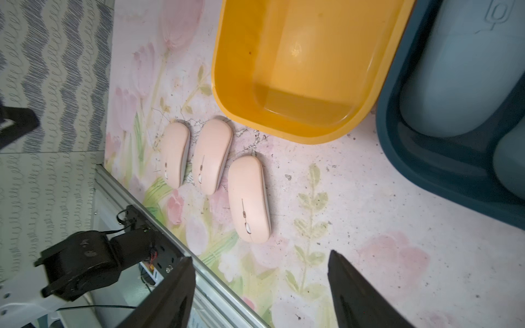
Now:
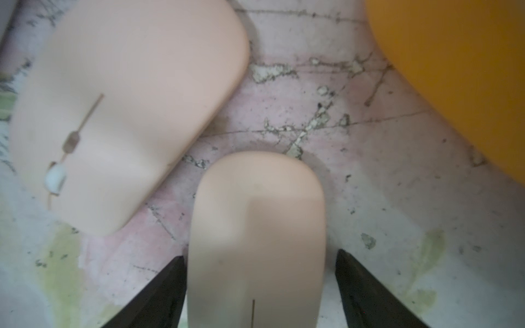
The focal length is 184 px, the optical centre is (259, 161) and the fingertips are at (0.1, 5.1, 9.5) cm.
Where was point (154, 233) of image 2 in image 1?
[225, 194]
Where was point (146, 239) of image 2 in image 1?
[223, 196]
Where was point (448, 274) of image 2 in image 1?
[327, 182]
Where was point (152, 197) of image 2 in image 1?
[221, 182]
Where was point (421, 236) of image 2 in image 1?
[307, 168]
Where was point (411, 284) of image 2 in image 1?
[314, 192]
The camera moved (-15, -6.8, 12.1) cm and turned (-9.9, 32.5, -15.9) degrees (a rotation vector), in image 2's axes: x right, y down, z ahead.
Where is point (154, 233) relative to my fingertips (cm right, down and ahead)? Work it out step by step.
Match in image 1: (225, 194)
Lens distortion: small
Corrected for the turn = (225, 194) rotated by (9.9, -32.5, 15.9) degrees = (84, 135)
Shift in y = 135 - 233 = -98 px
Pixels from centre = 135 - 161 = -26 px
Depth = (focal length × move down - pixels from centre × move ahead) / shift = (184 × (-6.8) - (-26) × 12.1) / (-98) = (-1251.2 - (-314.6)) / (-98) = -936.6 / (-98) = 9.6 cm
Right of the camera ≈ -5.4 cm
Down from the camera ≈ 3.5 cm
Offset = (right, down, depth) - fingertips = (-5.4, 3.5, 9.6) - (0.1, 5.1, 9.5) = (-5.5, -1.6, 0.1) cm
Is that point where the fingertips would close? no
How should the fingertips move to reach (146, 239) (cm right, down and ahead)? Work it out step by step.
Match in image 1: (223, 196)
Lens distortion: small
Corrected for the turn = (223, 196) rotated by (9.9, -32.5, 15.9) degrees = (80, 137)
Shift in y = 137 - 239 = -102 px
Pixels from centre = 137 - 161 = -24 px
Depth = (focal length × move down - pixels from centre × move ahead) / shift = (184 × (-6.8) - (-24) × 12.1) / (-102) = (-1251.2 - (-290.4)) / (-102) = -960.8 / (-102) = 9.4 cm
Right of the camera ≈ -5.8 cm
Down from the camera ≈ 3.7 cm
Offset = (right, down, depth) - fingertips = (-5.8, 3.7, 9.4) - (0.1, 5.1, 9.5) = (-5.9, -1.4, -0.1) cm
Is that point where the fingertips would close? no
